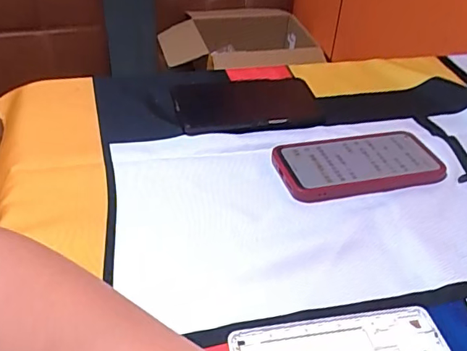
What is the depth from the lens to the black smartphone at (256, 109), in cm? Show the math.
Edges: (175, 110), (316, 102)
True span across the line of sight ~ 16.1 cm
Span in pixels = sqrt((316 - 175)**2 + (110 - 102)**2) = 141 px
Focal length ~ 490 px
Depth = focal length * true span / span in pixels = 490 * 16.1 / 141 = 56.0 cm
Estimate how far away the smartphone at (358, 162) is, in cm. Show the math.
Edges: (281, 178), (438, 158)
True span across the line of sight ~ 15.8 cm
Span in pixels = sqrt((438 - 281)**2 + (178 - 158)**2) = 158 px
Depth = focal length * true span / span in pixels = 490 * 15.8 / 158 = 49.0 cm
